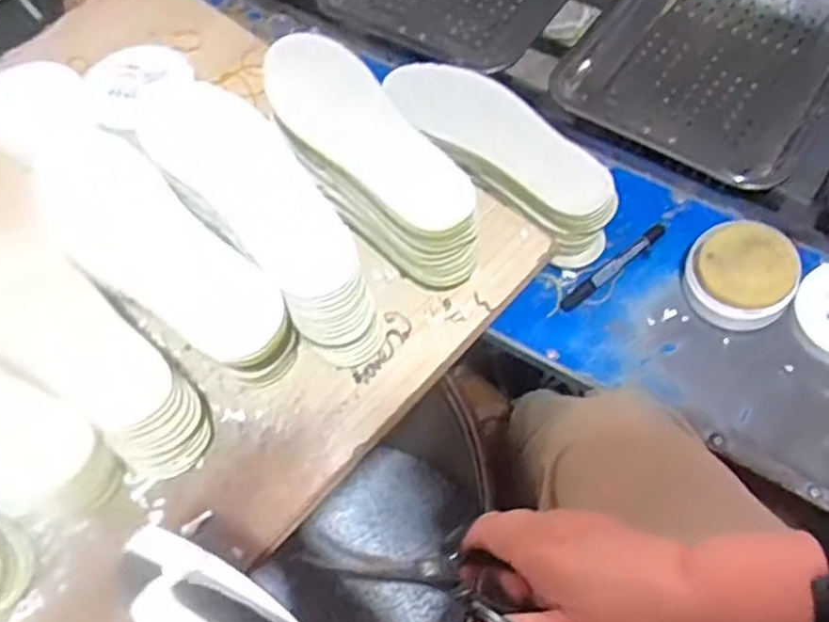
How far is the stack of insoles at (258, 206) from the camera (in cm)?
61.6
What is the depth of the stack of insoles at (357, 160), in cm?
64.9
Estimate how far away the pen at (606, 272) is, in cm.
72.0
